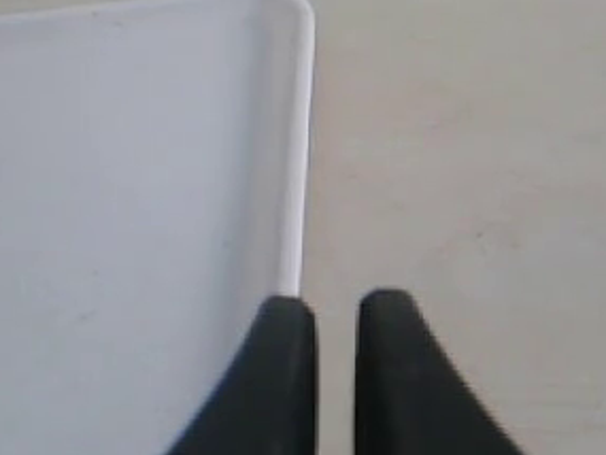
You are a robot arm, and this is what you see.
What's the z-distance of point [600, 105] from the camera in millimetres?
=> 380
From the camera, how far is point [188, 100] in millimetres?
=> 428
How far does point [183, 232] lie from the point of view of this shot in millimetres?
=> 376
